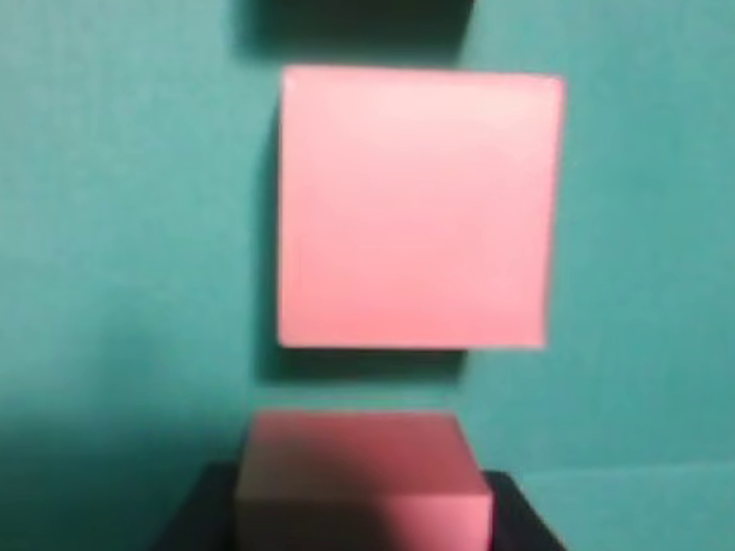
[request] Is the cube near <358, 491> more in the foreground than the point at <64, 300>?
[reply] yes
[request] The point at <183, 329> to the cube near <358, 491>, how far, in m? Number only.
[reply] 0.039
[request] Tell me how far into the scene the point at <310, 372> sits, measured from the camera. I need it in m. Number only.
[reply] 0.123
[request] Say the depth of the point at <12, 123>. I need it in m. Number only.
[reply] 0.112
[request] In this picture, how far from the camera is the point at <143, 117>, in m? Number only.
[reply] 0.114
